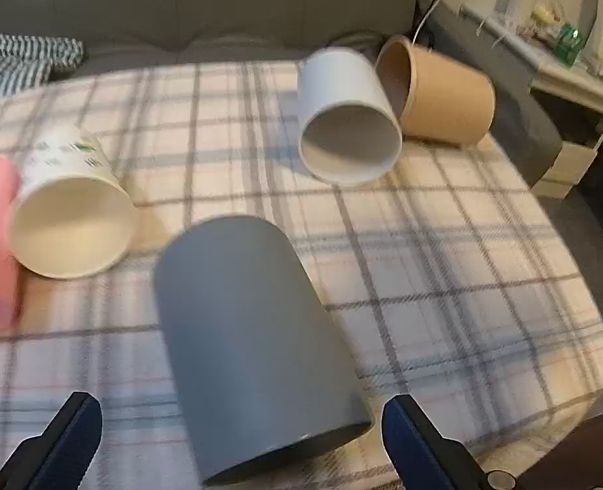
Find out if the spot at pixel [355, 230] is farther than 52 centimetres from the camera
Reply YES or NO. NO
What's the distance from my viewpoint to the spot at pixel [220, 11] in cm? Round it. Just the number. 81
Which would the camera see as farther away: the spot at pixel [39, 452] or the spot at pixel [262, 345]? spot at pixel [262, 345]
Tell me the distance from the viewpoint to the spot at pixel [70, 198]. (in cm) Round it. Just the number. 19
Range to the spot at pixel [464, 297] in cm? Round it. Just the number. 24
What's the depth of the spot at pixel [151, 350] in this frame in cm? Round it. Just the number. 19
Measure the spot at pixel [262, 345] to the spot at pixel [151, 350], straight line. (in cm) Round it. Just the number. 9
